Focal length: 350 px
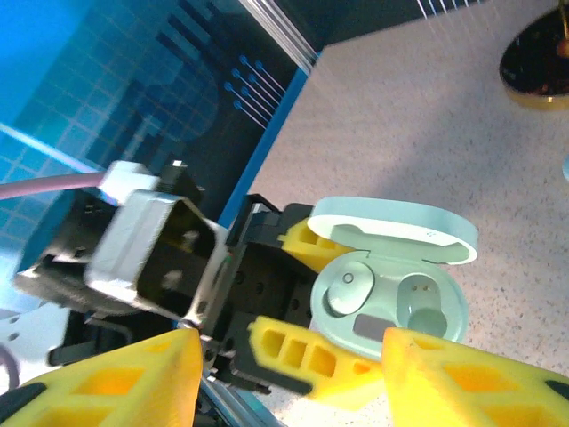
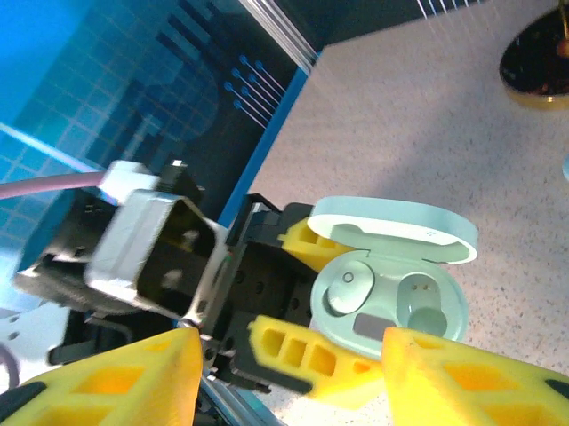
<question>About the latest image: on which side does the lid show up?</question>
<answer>right</answer>
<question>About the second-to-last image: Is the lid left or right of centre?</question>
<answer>right</answer>
